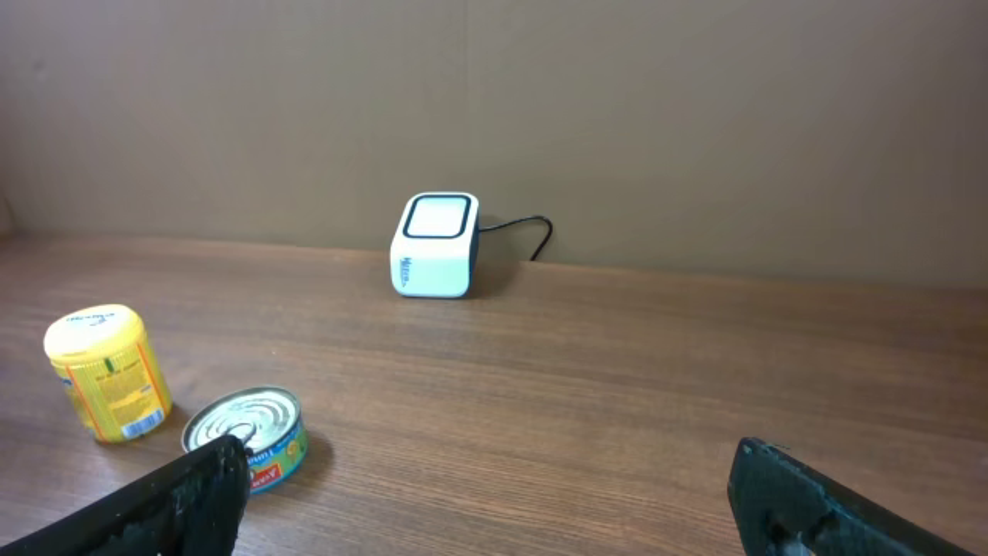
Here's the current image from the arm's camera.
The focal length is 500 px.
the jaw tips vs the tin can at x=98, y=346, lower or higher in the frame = lower
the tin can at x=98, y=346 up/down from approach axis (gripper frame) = down by 11.1 centimeters
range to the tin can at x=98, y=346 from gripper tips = 35.8 centimeters
